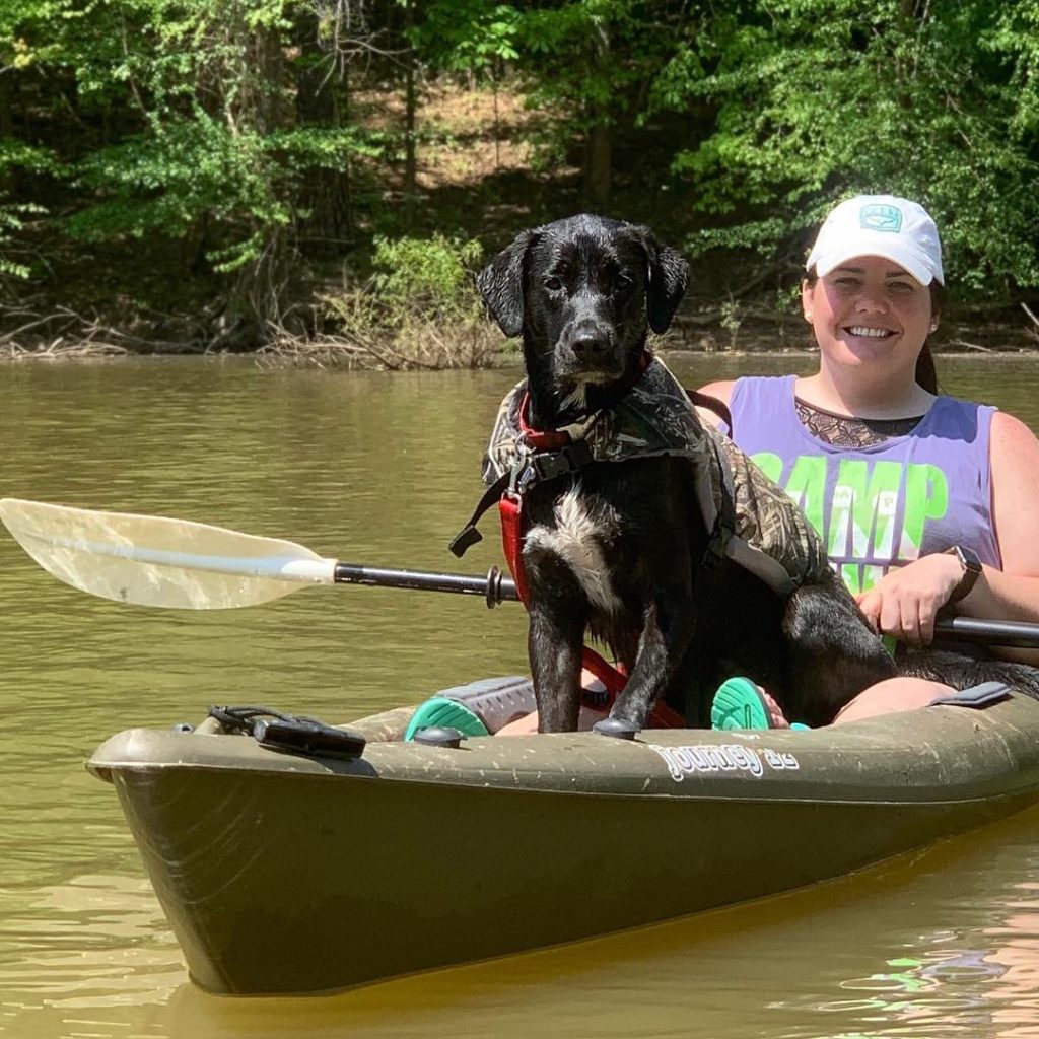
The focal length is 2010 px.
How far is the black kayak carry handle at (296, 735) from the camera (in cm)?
338.9
